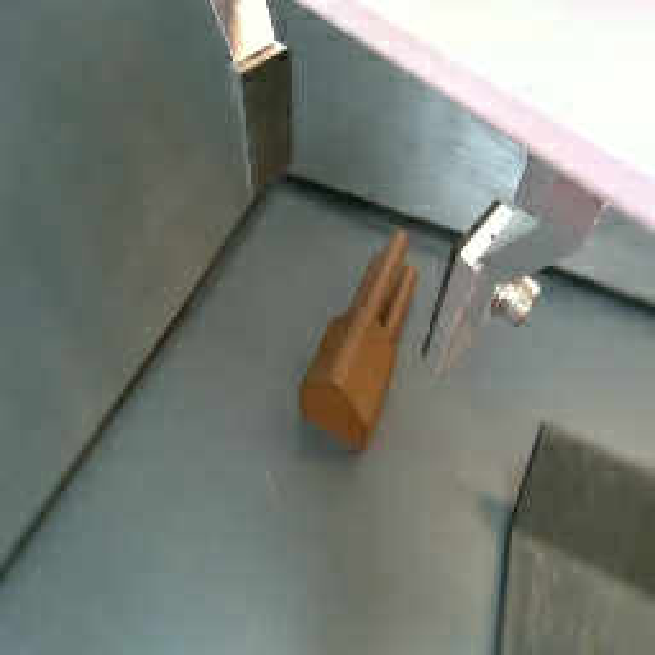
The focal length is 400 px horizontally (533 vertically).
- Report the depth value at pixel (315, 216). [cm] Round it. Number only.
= 31
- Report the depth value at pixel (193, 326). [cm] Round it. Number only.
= 25
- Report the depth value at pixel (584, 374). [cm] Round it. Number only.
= 24
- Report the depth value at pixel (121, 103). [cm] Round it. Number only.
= 24
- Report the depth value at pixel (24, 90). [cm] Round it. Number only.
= 20
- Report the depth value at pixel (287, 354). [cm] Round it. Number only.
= 24
